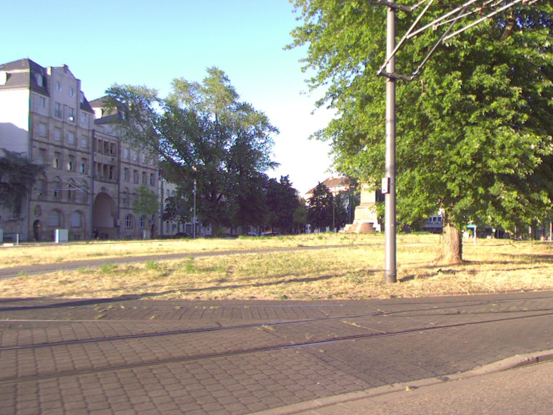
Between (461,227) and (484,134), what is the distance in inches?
102

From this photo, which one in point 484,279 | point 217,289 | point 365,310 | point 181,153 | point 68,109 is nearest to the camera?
point 365,310

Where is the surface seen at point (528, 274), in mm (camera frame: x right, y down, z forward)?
(7247, 1859, 13465)

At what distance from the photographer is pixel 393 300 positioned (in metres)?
9.83

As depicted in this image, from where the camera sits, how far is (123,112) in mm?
61044

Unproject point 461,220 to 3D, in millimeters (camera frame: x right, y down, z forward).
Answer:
(5455, 367, 13931)

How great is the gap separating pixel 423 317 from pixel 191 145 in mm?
54917

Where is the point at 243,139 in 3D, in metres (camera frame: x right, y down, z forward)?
(-4.35, -8.83, 66.01)

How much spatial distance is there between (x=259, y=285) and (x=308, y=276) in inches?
78.4

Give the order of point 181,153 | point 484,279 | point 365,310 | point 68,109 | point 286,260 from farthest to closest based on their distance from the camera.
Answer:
point 68,109, point 181,153, point 286,260, point 484,279, point 365,310

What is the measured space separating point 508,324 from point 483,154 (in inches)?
254

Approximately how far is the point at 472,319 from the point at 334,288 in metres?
3.57

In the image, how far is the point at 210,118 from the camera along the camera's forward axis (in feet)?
207

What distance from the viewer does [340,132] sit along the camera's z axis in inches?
749

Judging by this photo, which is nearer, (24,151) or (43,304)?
(43,304)

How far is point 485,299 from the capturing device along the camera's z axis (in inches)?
393

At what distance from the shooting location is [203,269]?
45.7 feet

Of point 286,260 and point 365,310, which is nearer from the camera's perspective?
point 365,310

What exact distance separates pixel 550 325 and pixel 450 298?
330 centimetres

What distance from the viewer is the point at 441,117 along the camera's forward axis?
14.9 meters

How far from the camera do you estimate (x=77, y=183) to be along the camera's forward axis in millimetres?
77678

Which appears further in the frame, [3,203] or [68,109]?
[68,109]

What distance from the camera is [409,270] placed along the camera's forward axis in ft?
43.6
